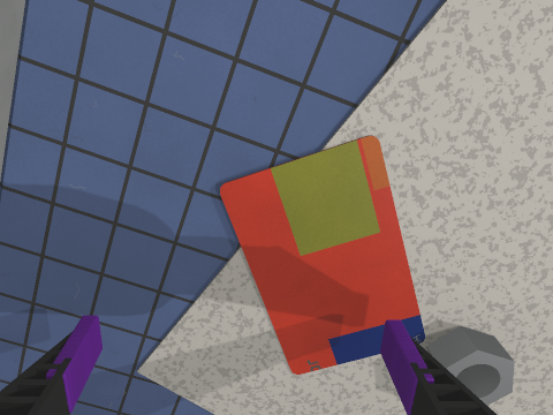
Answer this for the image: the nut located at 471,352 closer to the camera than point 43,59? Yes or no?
no
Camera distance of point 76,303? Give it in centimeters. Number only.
15.3
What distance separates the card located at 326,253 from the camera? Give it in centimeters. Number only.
14.6
